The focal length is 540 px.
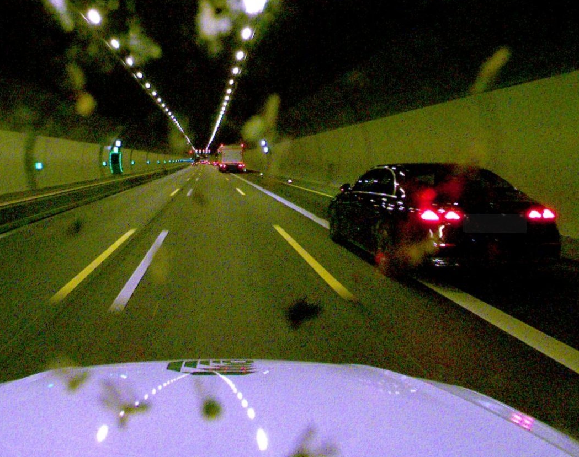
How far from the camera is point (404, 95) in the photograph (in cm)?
1755

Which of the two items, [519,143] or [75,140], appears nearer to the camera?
[519,143]

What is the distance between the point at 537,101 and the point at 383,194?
568 cm

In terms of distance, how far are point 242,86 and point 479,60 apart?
28.2 m

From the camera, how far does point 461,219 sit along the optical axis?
5930 mm

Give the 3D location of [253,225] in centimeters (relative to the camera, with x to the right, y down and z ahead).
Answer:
(-90, -8, 1254)

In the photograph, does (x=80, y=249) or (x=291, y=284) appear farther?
(x=80, y=249)

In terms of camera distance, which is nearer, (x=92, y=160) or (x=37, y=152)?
(x=37, y=152)

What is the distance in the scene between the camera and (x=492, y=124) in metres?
13.4

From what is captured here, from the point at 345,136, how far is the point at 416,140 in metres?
8.70

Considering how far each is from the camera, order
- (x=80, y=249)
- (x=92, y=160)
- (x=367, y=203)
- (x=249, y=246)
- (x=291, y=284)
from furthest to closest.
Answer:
(x=92, y=160) → (x=249, y=246) → (x=80, y=249) → (x=367, y=203) → (x=291, y=284)

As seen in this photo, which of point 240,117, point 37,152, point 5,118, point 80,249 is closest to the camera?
point 80,249

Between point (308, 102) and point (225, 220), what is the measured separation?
17351 mm

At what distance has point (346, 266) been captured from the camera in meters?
8.02

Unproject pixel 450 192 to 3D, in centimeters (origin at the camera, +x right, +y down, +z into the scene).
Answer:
(174, -42, 632)

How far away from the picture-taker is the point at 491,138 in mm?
13556

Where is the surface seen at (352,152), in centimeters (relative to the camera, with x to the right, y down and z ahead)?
(284, -356, 2584)

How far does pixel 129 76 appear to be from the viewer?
34389mm

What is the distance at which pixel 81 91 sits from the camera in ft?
99.6

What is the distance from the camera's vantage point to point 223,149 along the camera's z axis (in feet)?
207

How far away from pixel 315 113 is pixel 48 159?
16.5 m

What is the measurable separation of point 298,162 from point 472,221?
3643 centimetres

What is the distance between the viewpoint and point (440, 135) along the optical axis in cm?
1621
